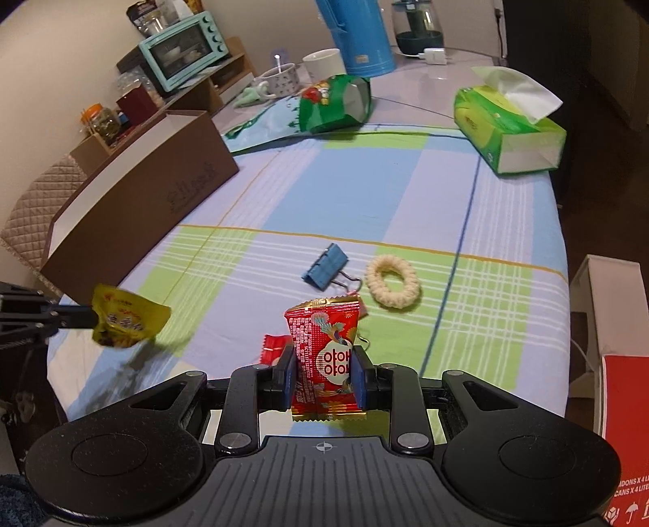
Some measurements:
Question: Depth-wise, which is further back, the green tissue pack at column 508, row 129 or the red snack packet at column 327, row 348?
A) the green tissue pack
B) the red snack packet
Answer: A)

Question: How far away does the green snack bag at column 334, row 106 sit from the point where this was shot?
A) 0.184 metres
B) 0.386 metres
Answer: B)

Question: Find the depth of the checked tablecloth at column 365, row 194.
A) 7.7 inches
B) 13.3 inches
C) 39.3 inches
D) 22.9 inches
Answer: B)

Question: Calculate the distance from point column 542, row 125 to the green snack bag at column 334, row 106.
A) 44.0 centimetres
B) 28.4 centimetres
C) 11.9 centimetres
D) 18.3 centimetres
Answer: B)

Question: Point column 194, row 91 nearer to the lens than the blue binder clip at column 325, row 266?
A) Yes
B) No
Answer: B)

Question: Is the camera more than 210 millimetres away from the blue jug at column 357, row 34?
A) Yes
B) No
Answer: A)

